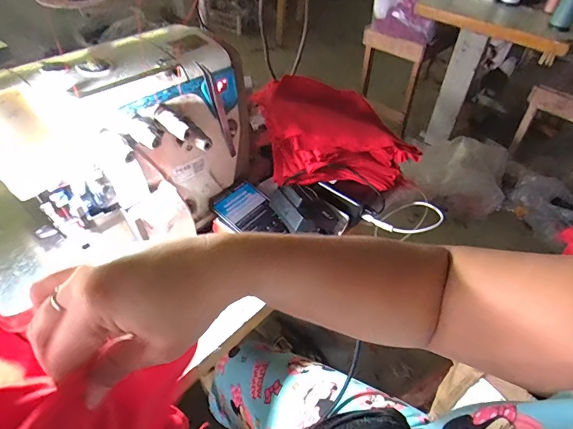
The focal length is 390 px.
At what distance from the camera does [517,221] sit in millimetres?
1680

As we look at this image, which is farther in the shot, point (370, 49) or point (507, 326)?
point (370, 49)

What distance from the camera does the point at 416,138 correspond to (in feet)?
7.118

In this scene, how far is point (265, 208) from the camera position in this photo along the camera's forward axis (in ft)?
1.855

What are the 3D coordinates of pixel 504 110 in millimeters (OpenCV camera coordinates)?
(1415, -675, 2523)

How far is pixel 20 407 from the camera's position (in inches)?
8.31

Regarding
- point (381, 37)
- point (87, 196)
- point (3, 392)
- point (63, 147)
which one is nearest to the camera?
point (3, 392)

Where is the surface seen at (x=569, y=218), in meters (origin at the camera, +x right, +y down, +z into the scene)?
(1.177, 0.019, 1.600)

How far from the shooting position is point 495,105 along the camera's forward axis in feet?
8.278

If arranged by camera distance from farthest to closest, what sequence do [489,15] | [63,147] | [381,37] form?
[381,37] > [489,15] > [63,147]

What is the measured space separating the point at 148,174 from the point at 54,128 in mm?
108

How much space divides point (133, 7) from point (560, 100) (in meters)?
2.430

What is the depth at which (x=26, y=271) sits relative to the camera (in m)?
0.375

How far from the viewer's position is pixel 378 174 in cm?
59.9

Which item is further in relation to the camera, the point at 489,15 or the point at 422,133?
the point at 422,133

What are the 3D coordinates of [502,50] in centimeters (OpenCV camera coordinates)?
(109.4, -82.8, 198.0)

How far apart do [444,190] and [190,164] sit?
1565 millimetres

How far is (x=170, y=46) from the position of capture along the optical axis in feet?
1.471

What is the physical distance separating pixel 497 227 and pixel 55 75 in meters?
1.787

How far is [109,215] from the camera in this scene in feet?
1.424

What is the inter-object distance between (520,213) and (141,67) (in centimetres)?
174.4

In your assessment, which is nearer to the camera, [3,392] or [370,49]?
[3,392]

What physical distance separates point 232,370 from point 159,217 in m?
0.286
